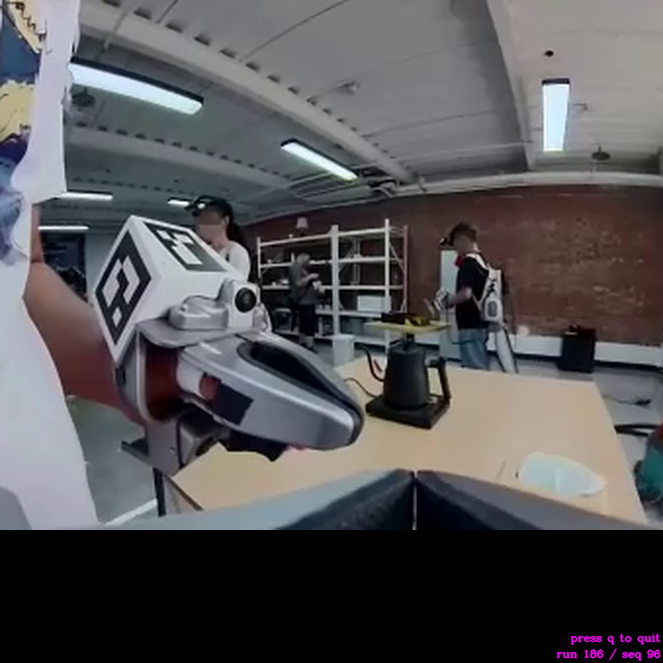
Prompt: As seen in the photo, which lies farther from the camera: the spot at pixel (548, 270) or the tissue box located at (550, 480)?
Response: the spot at pixel (548, 270)

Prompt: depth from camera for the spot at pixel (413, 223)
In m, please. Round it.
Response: about 4.6 meters

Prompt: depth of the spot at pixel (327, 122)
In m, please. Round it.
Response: about 3.2 meters

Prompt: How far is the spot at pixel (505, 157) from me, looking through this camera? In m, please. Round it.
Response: about 3.6 meters

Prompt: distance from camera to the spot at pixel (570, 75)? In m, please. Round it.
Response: about 1.8 meters

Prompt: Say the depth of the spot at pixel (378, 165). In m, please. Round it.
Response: about 4.0 meters

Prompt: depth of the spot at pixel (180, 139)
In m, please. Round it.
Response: about 3.7 meters

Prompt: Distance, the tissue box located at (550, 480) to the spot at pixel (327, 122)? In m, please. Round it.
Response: about 3.5 meters

